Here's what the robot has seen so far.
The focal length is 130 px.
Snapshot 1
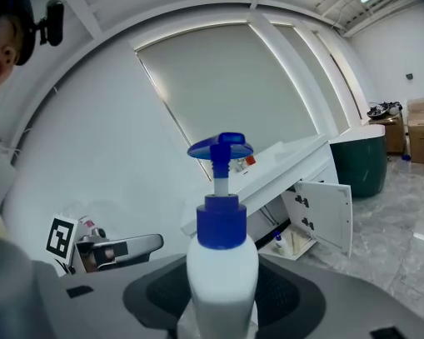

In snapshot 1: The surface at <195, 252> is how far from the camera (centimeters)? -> ~7.7 cm
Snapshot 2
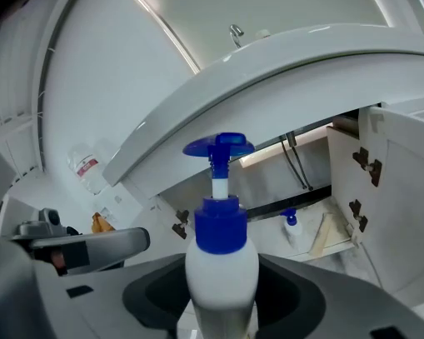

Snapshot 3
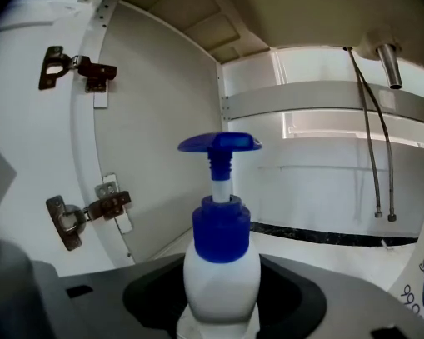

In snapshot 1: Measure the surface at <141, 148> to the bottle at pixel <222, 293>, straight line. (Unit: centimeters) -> ~108.2 cm
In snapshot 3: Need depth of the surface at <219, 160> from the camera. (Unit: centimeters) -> ~7.0 cm
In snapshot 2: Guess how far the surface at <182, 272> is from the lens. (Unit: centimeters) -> ~6.6 cm
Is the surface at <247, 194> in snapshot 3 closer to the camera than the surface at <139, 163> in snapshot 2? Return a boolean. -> false
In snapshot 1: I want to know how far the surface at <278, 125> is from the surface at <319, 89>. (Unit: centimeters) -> ~94.2 cm
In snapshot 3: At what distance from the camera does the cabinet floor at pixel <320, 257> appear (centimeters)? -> ~12.6 cm
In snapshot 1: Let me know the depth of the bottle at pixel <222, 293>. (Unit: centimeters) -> ~5.9 cm
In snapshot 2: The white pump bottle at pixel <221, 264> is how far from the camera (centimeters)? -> ~5.7 cm
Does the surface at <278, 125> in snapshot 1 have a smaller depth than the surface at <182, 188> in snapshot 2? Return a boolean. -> false
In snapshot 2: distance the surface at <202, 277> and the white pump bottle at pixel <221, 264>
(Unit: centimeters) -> ~1.5 cm
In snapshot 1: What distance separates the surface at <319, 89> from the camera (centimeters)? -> ~125.7 cm
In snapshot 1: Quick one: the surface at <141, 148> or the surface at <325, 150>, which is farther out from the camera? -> the surface at <141, 148>
